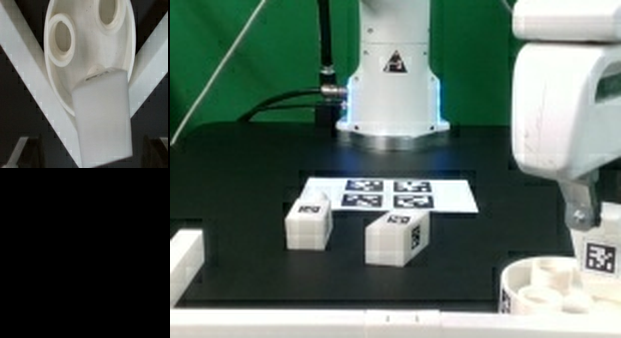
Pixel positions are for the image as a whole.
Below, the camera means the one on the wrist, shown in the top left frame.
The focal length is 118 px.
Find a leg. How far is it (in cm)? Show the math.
Position in the image: (103, 112)
Opposite edges: (77, 122), (129, 115)
Size in pixels = √((129 - 77)² + (122 - 115)²) = 52 px
True size ≈ 3.6 cm
Distance = focal length · true size / size in pixels = 118 · 3.6 / 52 = 8.2 cm
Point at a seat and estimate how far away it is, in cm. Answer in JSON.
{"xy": [90, 37], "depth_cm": 15.3}
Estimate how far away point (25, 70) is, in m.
0.133
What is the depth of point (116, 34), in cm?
15.0
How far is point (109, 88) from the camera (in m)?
0.077
